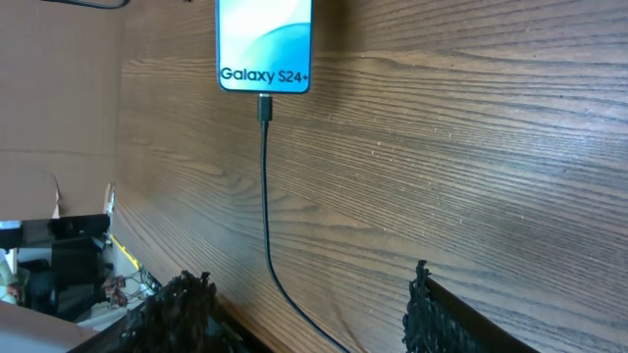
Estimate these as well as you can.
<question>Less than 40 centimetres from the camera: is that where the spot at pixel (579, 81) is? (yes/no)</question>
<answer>yes</answer>
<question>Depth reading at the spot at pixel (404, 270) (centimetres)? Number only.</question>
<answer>28.5</answer>
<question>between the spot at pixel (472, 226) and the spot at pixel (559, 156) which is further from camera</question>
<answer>spot at pixel (472, 226)</answer>
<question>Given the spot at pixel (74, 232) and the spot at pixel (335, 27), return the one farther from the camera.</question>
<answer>spot at pixel (74, 232)</answer>
